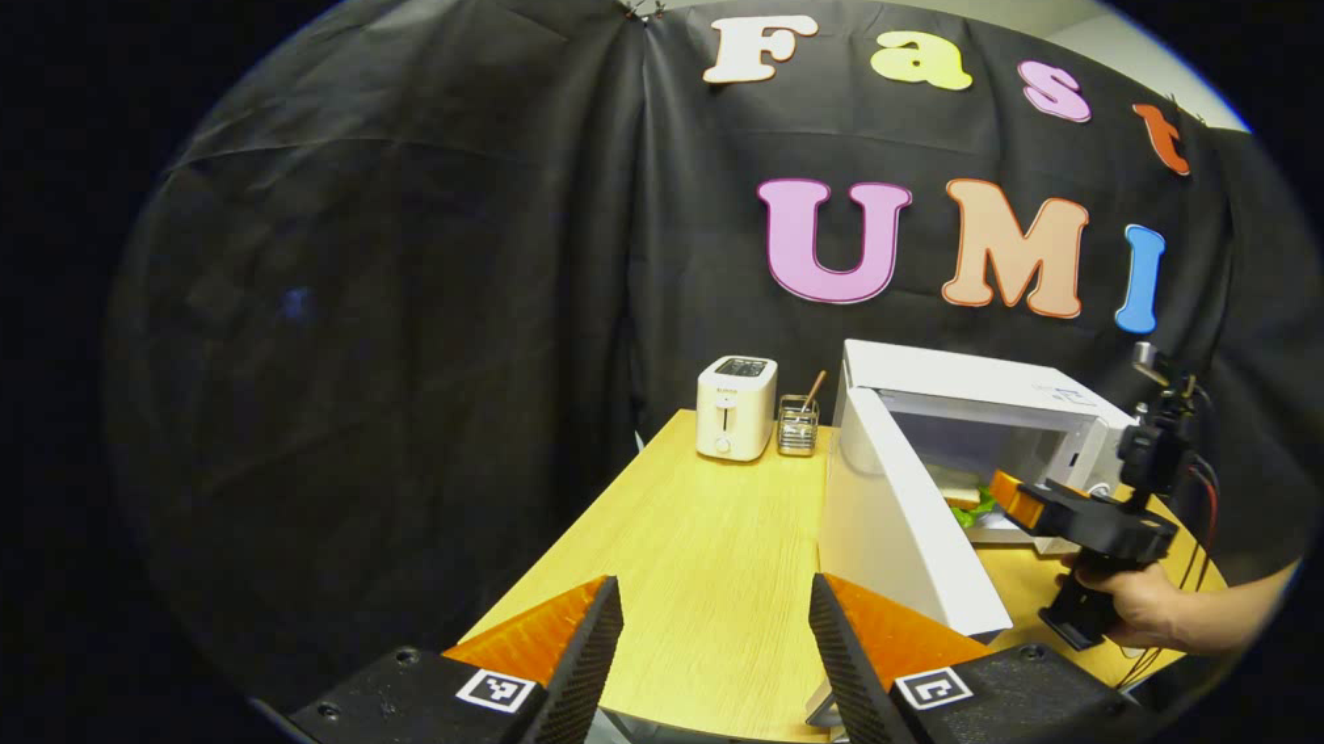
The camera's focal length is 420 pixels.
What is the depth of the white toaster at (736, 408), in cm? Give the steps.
Actual size ≈ 12.8 cm
Endpoints: (695, 405), (773, 411)
Size in pixels = √((773 − 695)² + (411 − 405)²) = 78 px
Depth = focal length × actual size / size in pixels = 420 × 12.8 / 78 = 68.9 cm
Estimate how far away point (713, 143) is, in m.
0.756
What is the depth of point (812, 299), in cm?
83.1
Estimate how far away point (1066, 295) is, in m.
0.638
